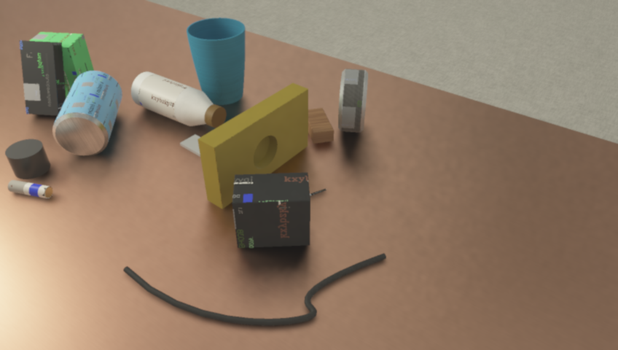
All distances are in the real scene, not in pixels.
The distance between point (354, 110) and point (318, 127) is 5.8 centimeters.
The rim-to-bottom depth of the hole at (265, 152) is 1.3 centimeters.
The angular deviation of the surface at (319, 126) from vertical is 90 deg.
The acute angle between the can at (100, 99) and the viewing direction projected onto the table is 8 deg.
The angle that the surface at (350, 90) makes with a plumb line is 47 deg.
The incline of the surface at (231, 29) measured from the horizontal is 87 deg.
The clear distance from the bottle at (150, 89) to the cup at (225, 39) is 2.4 centimeters.
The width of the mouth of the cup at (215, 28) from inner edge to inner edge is 7.9 centimeters.
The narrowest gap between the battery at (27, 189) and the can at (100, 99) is 6.4 centimeters.
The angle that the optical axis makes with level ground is 39 deg.
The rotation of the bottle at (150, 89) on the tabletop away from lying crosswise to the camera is 33 deg.
